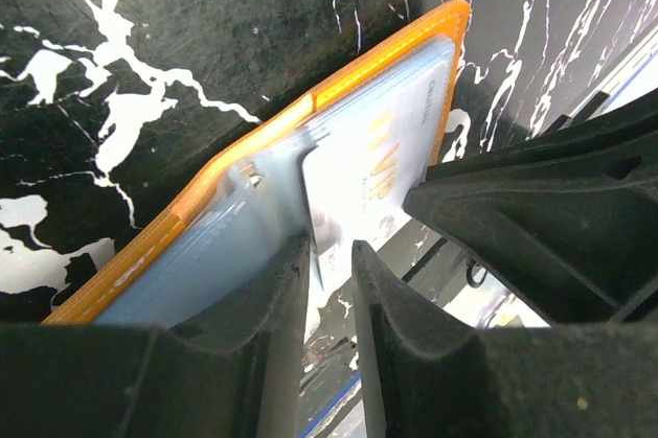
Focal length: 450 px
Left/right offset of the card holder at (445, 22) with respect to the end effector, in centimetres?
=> 3.4 cm right
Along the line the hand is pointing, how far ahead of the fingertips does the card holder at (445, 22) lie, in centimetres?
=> 3.8 cm
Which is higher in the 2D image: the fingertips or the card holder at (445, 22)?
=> the card holder at (445, 22)
